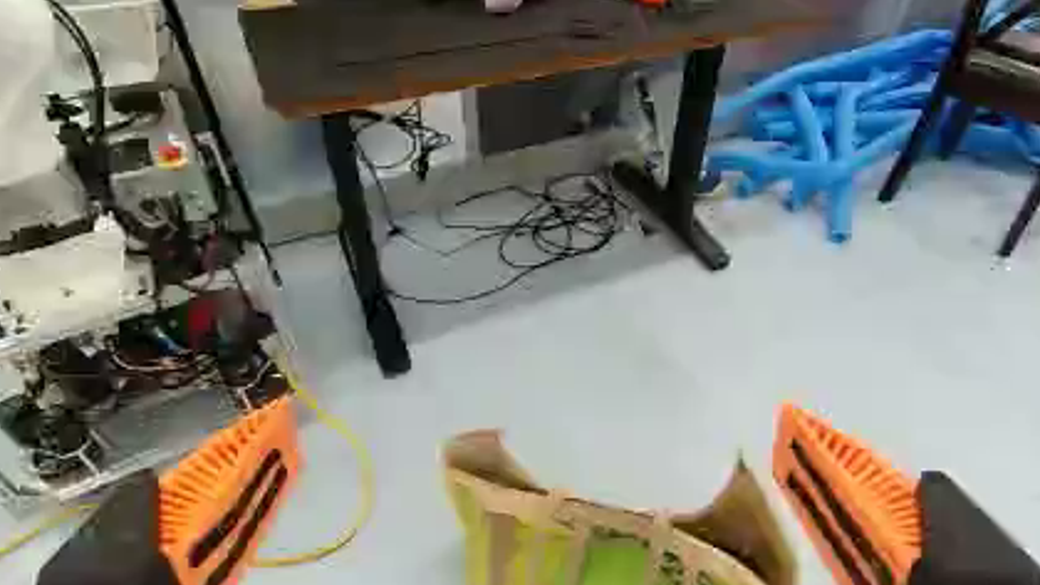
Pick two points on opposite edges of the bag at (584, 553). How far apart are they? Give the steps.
True size ≈ 44.0 cm
Endpoints: (464, 541), (799, 577)
Size in pixels = √((799 − 464)² + (577 − 541)²) = 337 px
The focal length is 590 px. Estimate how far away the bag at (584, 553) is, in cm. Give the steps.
Distance = focal length × true size / size in pixels = 590 × 44.0 / 337 = 77.0 cm
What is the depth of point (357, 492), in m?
1.11
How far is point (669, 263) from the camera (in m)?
1.62
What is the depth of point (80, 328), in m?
0.86
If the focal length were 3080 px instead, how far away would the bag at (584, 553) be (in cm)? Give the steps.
Distance = focal length × true size / size in pixels = 3080 × 44.0 / 337 = 402.1 cm
